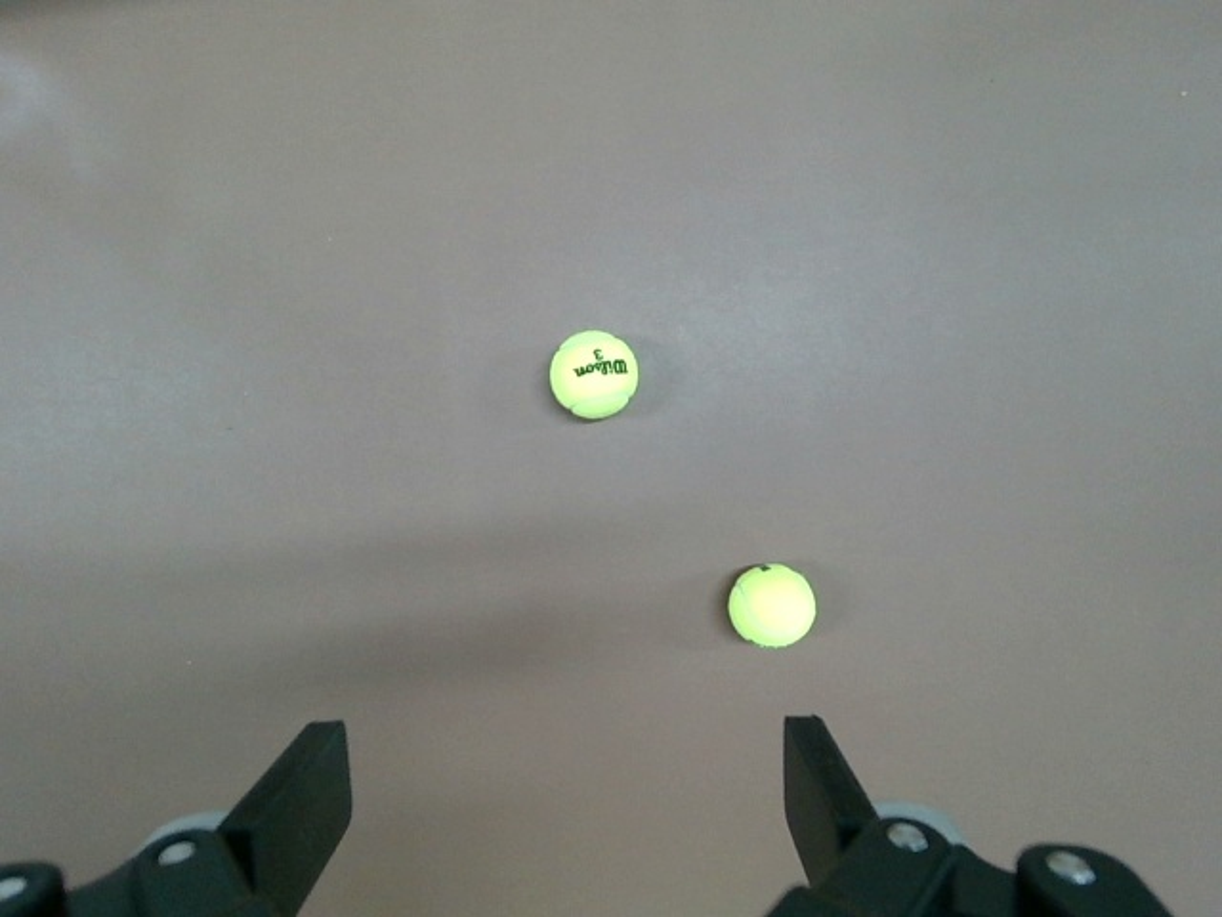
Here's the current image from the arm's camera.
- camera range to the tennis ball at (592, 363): 0.554 m.
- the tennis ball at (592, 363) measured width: 0.065 m.
